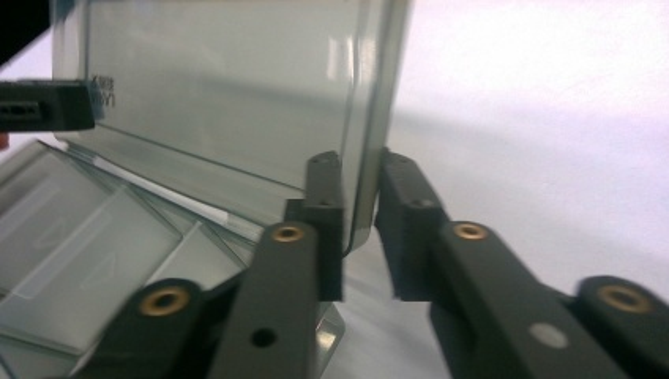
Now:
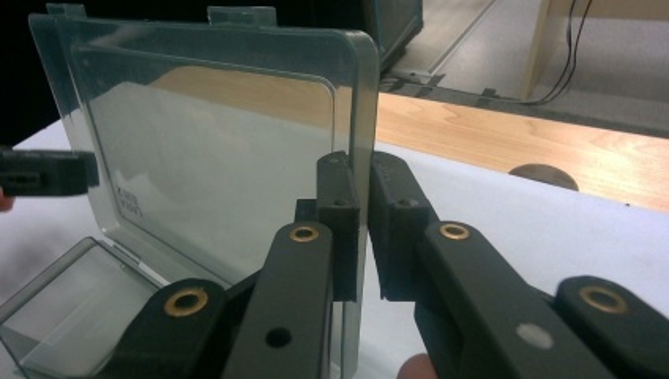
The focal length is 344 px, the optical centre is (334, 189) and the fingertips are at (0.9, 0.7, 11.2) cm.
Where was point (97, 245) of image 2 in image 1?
[49, 150]
